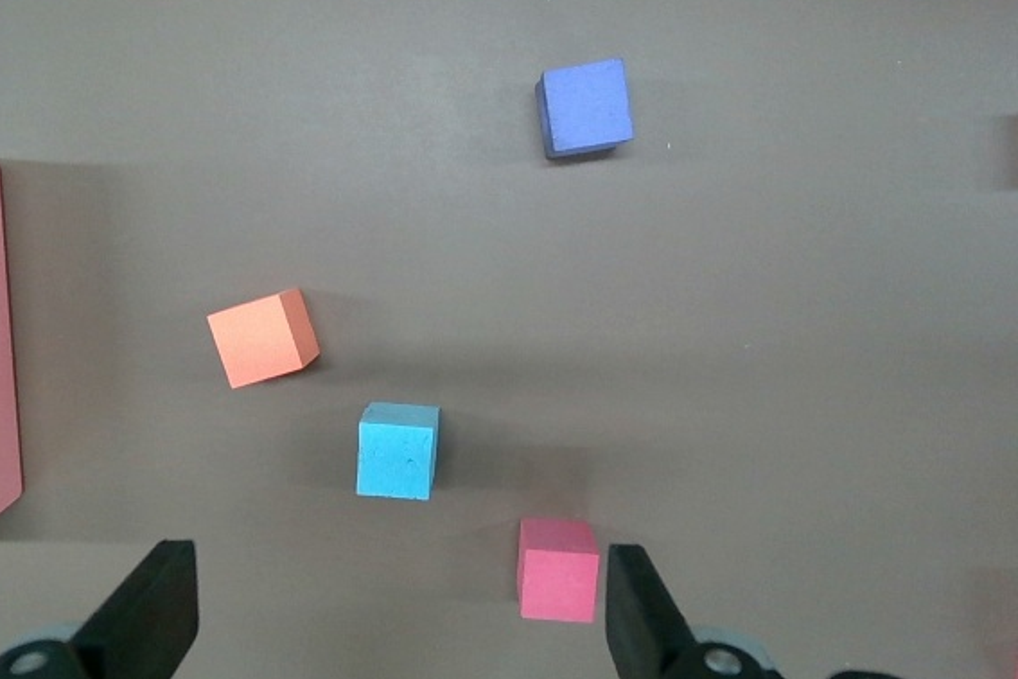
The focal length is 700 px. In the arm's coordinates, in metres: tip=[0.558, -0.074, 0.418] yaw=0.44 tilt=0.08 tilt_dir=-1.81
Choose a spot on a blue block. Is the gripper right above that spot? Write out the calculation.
Blue block: pixel (584, 108)
Where the gripper would land: (461, 296)
Gap right in the image ~ 0.093 m
Gap up in the image ~ 0.145 m
Image right, in the arm's axes = (cos(yaw), sin(yaw)) = (cos(0.44), sin(0.44)) = (0.905, 0.426)
Image up, in the arm's axes = (-sin(yaw), cos(yaw)) = (-0.426, 0.905)
Move = gap right * image right + gap up * image up = 0.093 * (0.905, 0.426) + 0.145 * (-0.426, 0.905) = (0.022, 0.171) m
New position = tip + move = (0.558, -0.074) + (0.022, 0.171) = (0.580, 0.097) m
Length of the move = sqrt(0.022**2 + 0.171**2) = 0.172 m
Lined up (within 0.02 m)? 0.172 >= 0.02, so no
